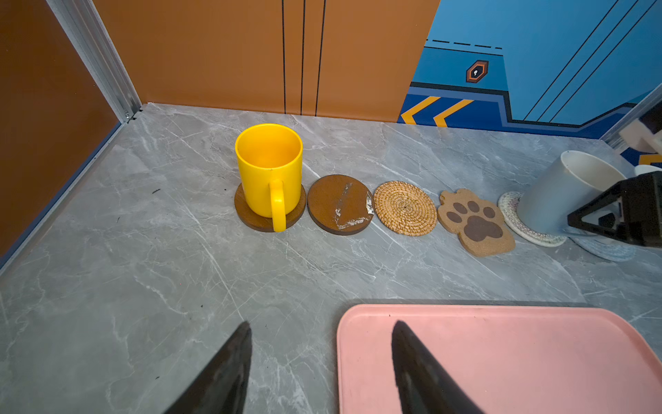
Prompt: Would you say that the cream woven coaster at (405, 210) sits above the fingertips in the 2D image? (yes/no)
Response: Yes

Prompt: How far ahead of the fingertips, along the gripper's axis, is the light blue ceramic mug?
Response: 22.4 centimeters

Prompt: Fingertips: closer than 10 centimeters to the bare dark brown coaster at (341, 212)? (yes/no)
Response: No

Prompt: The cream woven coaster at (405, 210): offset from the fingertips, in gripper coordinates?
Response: 14.0 centimeters right; 9.3 centimeters down; 27.1 centimeters forward

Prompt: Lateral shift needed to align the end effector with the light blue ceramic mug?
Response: 33.3 centimeters right

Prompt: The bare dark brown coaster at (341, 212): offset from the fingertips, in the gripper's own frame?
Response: 3.3 centimeters right; 8.5 centimeters down; 25.2 centimeters forward

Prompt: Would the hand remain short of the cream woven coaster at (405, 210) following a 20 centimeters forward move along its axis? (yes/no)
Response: Yes

